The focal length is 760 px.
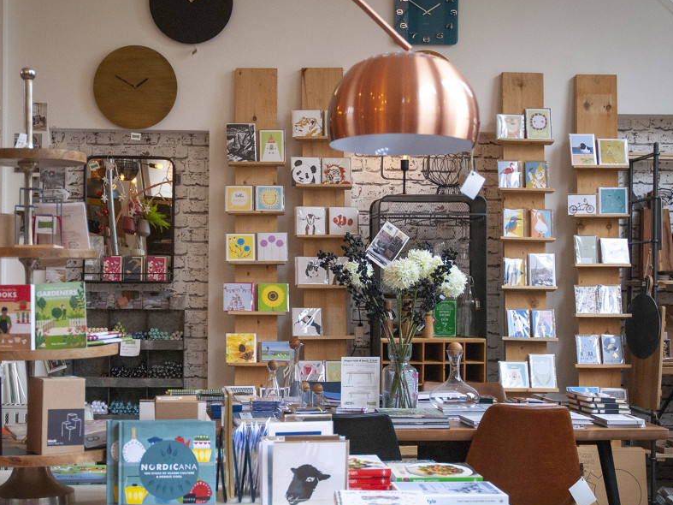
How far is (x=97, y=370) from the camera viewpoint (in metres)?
5.60

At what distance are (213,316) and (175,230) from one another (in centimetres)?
74

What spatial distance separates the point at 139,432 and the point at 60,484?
0.41 metres

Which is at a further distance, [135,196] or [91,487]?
[135,196]

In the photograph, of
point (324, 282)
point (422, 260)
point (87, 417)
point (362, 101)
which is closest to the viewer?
point (362, 101)

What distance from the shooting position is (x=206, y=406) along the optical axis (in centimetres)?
231

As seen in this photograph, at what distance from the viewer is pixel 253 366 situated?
5.31 metres

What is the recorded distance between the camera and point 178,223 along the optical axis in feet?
18.8

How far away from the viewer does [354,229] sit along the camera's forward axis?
543 centimetres

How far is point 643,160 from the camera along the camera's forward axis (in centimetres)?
587

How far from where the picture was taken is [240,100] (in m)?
5.48

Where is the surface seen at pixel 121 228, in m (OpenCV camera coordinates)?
(-1.60, -0.18, 5.57)

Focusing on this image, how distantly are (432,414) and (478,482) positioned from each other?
3.75 feet

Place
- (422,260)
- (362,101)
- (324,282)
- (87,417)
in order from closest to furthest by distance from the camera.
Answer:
1. (362,101)
2. (87,417)
3. (422,260)
4. (324,282)

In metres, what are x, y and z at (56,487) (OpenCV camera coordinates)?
(-0.83, 0.70, 2.20)

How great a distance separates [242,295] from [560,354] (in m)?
2.40

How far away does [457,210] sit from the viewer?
19.2 feet

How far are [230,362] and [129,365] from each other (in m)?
0.93

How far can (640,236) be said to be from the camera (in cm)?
567

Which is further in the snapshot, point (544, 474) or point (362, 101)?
point (544, 474)

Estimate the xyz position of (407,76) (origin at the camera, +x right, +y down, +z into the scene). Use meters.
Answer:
(0.19, -0.46, 2.00)

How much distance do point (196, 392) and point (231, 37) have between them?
11.0ft
